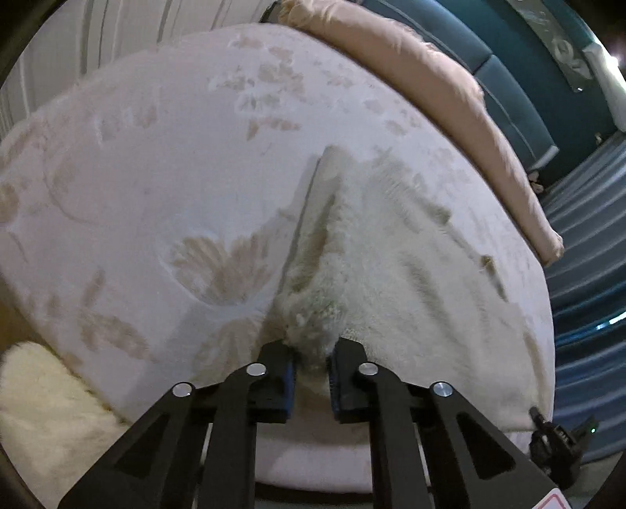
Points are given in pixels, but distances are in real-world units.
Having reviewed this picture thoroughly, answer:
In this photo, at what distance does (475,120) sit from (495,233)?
1.452ft

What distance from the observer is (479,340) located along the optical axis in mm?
259

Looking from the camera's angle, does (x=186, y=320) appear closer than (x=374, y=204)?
Yes

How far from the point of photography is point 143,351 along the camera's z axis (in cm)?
10.4

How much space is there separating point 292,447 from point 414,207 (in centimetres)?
29.3

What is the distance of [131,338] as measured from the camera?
0.103 m

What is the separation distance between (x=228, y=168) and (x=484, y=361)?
373mm

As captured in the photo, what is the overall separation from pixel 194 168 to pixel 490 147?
943mm

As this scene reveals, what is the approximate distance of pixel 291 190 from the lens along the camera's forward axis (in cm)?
19.7

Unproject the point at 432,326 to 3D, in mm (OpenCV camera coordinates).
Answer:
(122, 65, 223)

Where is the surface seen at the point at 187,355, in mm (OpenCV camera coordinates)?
(-71, 52, 116)

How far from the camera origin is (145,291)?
116mm

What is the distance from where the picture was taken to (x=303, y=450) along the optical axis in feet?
0.410

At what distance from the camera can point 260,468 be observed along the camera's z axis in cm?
11.2

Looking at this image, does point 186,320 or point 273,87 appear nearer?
point 186,320

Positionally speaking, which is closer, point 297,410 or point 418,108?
point 297,410

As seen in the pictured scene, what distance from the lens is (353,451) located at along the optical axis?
0.138m

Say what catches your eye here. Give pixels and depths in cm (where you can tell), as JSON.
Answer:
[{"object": "bed", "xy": [156, 165], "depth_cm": 14.3}, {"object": "rolled pink blanket", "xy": [449, 86], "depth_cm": 54.0}, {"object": "teal headboard", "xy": [508, 74]}, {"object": "cream fluffy garment", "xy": [375, 250], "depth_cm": 22.0}]
